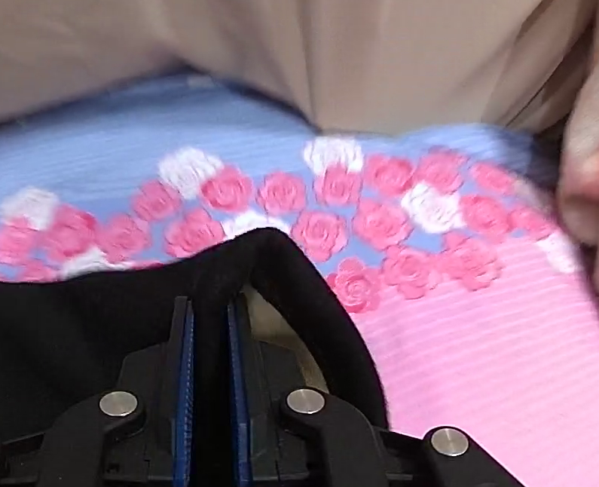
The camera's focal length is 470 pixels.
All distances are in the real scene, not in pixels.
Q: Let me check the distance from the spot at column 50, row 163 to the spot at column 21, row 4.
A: 12 cm
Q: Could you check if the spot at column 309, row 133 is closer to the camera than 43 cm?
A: yep
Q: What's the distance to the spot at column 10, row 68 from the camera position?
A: 22 cm
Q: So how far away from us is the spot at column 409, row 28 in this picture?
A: 24 cm
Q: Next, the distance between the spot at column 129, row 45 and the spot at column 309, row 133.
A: 13 cm
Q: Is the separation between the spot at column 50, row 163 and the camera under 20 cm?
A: nope
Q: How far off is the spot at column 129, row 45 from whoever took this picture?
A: 24 cm
